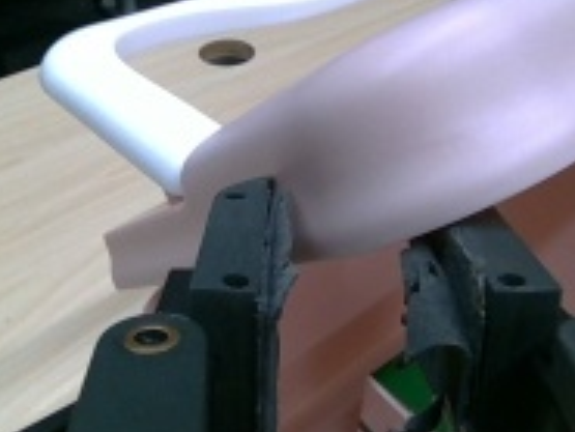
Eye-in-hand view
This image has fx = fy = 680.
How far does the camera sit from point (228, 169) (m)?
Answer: approximately 0.115 m
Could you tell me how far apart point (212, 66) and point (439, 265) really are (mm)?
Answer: approximately 509 mm
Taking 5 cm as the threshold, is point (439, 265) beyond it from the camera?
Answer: yes
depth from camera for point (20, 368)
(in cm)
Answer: approximately 34.6 cm
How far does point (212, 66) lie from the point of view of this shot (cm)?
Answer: approximately 57.6 cm
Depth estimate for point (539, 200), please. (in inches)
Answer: approximately 12.9 in
